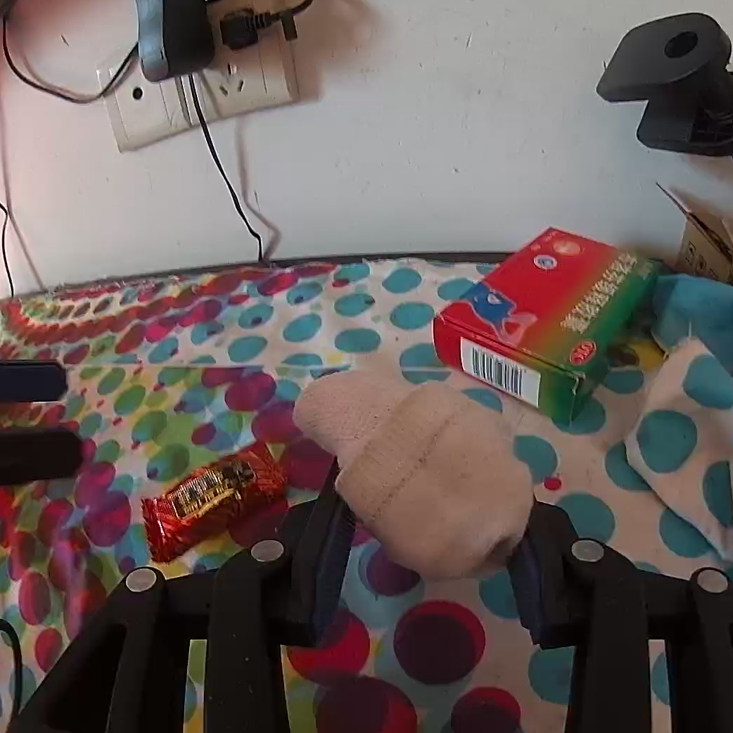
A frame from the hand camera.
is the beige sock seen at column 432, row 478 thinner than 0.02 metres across nope
